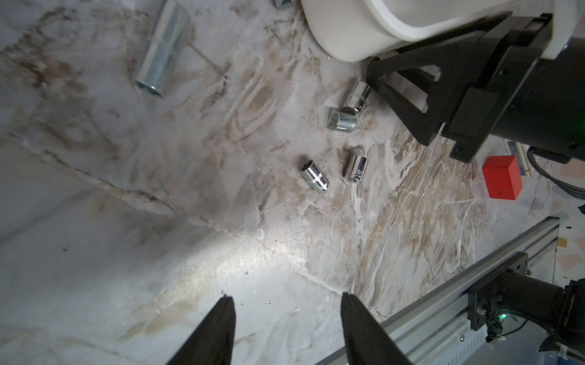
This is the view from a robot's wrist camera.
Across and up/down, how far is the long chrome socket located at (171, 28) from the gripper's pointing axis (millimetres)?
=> left: 65; up: 112
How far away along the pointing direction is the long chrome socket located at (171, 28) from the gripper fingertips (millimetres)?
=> 78
